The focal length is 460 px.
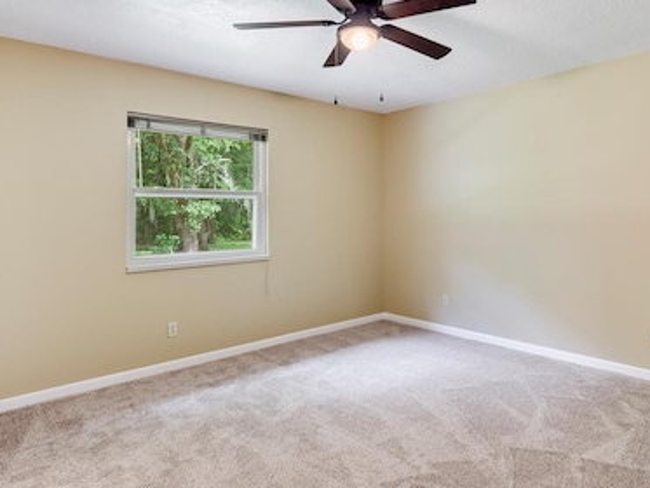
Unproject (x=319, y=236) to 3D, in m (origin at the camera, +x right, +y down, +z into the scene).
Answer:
(-0.02, -0.09, 4.80)

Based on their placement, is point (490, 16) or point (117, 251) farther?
point (117, 251)

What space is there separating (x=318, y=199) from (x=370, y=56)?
179cm

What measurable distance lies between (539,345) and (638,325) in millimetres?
862

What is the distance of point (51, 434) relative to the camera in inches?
115

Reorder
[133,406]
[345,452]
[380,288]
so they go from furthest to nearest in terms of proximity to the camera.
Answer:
[380,288] > [133,406] > [345,452]

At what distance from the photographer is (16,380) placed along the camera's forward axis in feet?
11.0

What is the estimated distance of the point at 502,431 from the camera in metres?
2.54

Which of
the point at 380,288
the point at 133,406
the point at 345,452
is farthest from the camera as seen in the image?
the point at 380,288

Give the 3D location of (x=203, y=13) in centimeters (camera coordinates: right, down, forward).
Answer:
(-68, -134, 270)

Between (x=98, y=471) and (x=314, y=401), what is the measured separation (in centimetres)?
122

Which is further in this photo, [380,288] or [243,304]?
[380,288]

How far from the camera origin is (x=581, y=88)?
3.36m

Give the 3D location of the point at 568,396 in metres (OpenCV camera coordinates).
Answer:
(1.64, 1.02, 2.92)

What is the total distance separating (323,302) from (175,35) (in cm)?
281

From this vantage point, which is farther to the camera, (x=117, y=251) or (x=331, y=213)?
(x=331, y=213)

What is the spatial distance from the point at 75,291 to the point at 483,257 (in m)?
3.33

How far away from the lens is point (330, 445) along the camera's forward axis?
8.37 feet

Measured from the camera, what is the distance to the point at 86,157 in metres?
3.52

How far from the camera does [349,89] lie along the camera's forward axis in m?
4.18

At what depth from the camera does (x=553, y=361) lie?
11.8ft

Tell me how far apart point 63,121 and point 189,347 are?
1.94 meters

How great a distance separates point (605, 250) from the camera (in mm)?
3312
